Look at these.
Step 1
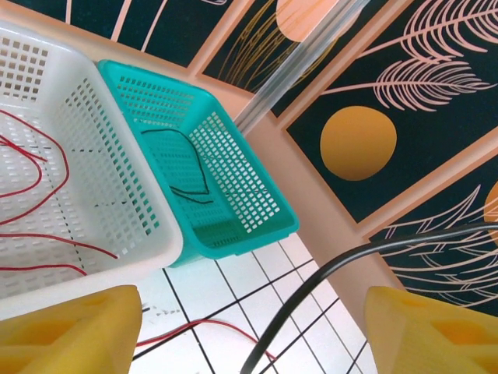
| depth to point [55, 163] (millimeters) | 411 |
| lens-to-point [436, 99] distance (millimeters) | 631 |
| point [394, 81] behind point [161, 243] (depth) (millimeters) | 342 |
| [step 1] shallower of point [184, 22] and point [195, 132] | point [184, 22] |
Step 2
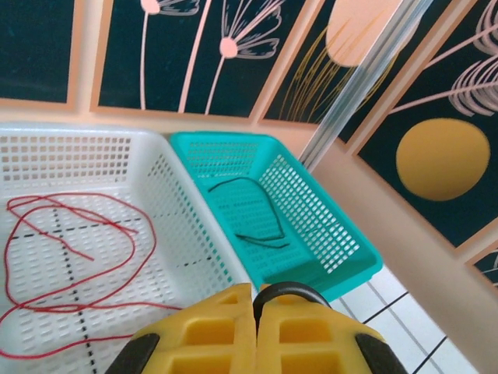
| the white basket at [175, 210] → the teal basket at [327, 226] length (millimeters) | 286 |
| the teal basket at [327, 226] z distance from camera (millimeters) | 577 |
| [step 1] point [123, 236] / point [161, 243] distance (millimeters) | 66 |
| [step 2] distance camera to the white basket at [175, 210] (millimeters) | 456 |
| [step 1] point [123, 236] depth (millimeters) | 368 |
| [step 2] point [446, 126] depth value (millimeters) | 641 |
